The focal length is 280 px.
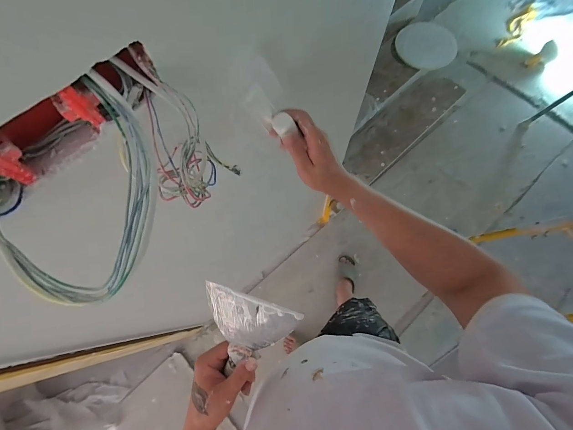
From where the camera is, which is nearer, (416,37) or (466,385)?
(466,385)

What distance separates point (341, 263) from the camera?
1.419 metres

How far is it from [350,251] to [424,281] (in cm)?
110.4

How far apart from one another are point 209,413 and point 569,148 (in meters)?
2.290

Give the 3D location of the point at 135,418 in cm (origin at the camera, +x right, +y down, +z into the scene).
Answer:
(-69.7, 94.2, 127.9)

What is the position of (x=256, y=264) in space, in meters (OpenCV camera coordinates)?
(-0.155, 0.256, 1.432)

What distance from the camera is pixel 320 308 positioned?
1369 millimetres

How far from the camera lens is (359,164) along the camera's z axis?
1.415 m

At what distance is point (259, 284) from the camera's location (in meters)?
1.448

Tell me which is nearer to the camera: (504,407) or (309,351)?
(504,407)

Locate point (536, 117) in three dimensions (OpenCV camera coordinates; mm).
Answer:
(1444, -561, 1593)

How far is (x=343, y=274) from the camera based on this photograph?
1407 mm

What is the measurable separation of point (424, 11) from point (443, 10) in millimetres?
124

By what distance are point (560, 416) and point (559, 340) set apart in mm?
89

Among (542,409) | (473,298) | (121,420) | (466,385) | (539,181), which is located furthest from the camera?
(539,181)

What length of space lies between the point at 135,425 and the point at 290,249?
1088mm

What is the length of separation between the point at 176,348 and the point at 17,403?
0.722 m

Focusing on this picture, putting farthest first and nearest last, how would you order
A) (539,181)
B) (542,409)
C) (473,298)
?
(539,181) → (473,298) → (542,409)

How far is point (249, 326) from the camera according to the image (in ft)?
1.145

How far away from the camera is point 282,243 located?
150.2 cm

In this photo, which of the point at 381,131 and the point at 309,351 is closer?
the point at 309,351

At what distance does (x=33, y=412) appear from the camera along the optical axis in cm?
123.6

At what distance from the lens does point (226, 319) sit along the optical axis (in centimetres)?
35.2
